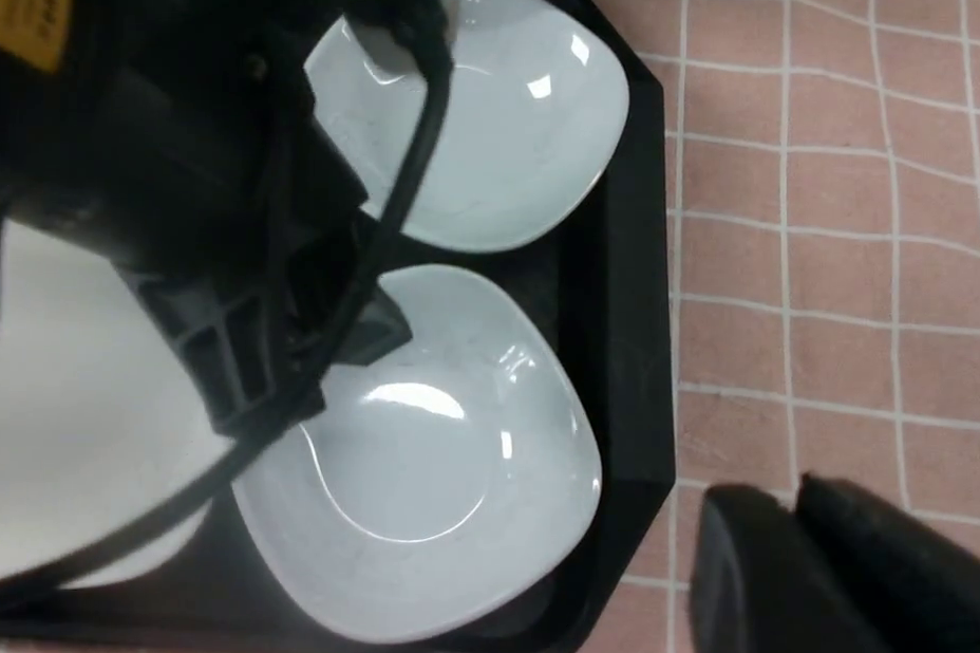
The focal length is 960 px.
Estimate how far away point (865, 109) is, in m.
0.467
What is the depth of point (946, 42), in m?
0.489
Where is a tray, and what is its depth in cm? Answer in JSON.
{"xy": [586, 277], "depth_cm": 38.6}
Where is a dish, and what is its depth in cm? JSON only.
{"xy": [417, 504], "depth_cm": 36.0}
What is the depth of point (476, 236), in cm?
38.2
